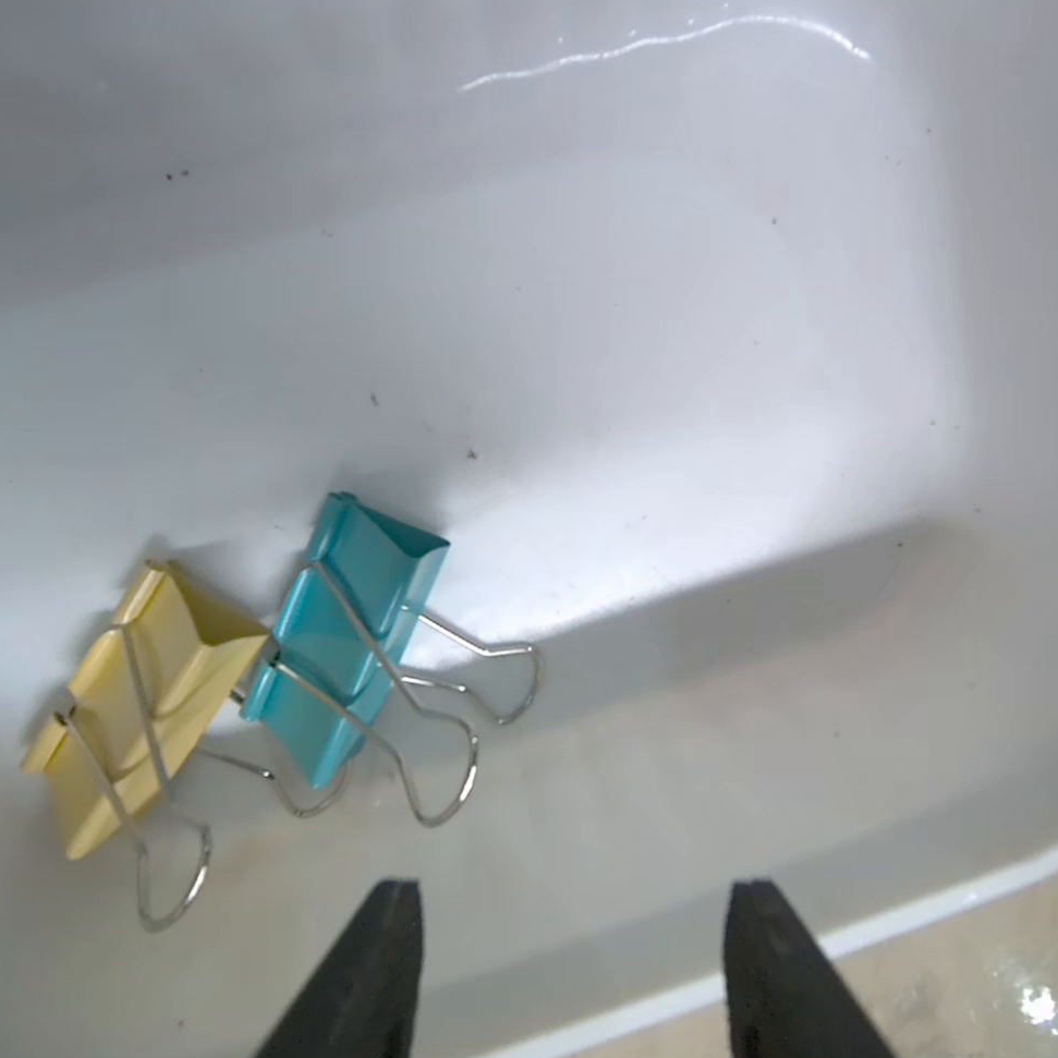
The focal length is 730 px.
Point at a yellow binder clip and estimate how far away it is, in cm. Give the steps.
Location: (153, 681)
Edge pixels: (98, 845), (241, 612)
Size in pixels = √((241 - 98)² + (845 - 612)²) = 273 px
Actual size ≈ 5.3 cm
Depth = focal length × actual size / size in pixels = 730 × 5.3 / 273 = 14.2 cm
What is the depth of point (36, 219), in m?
0.130
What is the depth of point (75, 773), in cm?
14.6
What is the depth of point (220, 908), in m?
0.158
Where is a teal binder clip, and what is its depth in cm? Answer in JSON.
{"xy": [327, 672], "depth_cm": 14.9}
